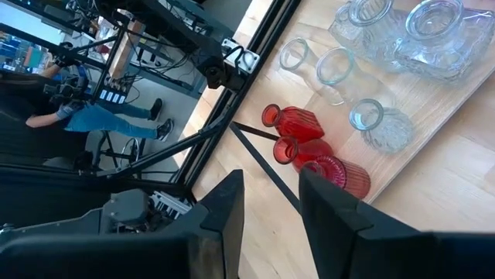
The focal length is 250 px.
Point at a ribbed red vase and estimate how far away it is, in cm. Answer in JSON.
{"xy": [295, 122], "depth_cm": 40.2}
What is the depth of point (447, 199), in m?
0.337
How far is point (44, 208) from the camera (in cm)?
51.6
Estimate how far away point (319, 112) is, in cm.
45.6
